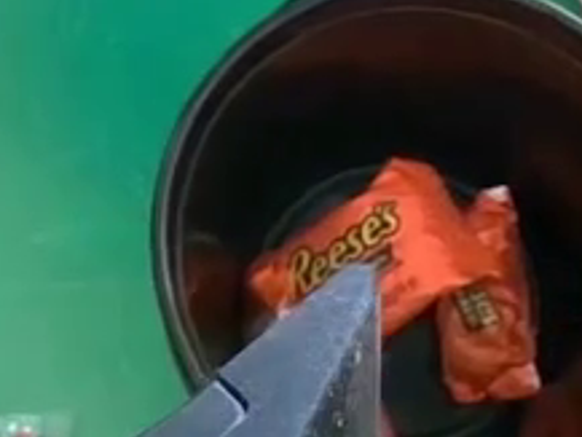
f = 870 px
(1) Check which of pixel (103,298) and pixel (411,231) is farther from the camera. Tell me briefly.
Solution: Probably pixel (103,298).
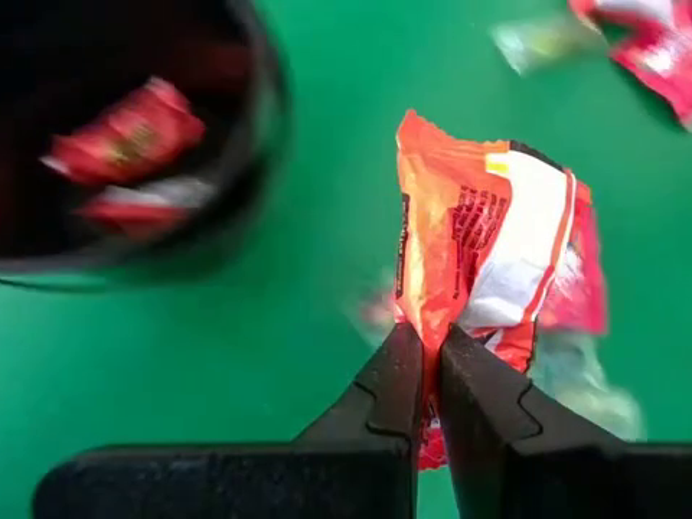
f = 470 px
(2) Check which of pixel (384,317) and pixel (193,214) is farther from the camera. Tell me briefly.
Solution: Probably pixel (384,317).
